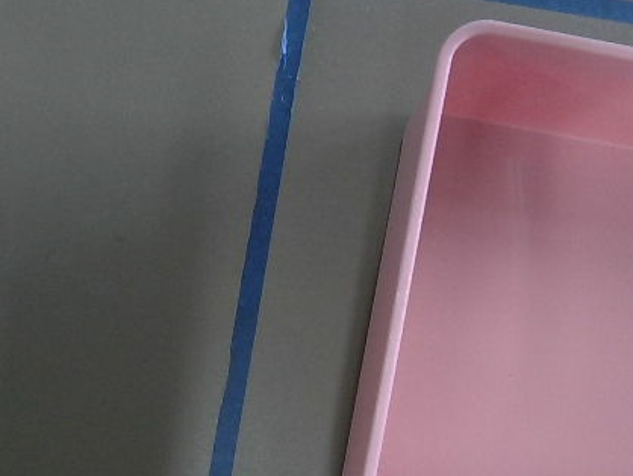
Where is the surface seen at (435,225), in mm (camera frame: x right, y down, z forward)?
(54, -6, 320)

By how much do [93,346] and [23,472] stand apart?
0.065m

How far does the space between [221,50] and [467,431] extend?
20.5 cm

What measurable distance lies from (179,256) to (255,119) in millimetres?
72

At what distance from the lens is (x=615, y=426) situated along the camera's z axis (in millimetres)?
325

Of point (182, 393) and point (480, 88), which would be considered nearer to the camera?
point (480, 88)

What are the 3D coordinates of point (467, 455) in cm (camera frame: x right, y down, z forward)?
(6.8, 9.8, 32.3)

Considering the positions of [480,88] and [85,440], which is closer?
[480,88]

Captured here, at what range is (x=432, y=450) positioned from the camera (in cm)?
32.2

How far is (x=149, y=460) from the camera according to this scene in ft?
1.045

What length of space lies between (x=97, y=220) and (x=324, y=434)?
14.2 cm

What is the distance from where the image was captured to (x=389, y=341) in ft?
0.720

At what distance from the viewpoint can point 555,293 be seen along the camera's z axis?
0.322m

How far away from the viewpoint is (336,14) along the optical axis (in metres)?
0.318

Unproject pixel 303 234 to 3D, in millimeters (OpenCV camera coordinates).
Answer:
(-6, -2, 320)

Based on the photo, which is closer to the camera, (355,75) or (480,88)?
(480,88)

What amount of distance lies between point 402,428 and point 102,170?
7.07 inches

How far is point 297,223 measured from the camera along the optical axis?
12.59 inches

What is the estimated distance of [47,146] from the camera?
314mm

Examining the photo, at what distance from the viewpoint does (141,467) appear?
1.045ft

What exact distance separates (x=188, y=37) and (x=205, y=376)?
155 mm
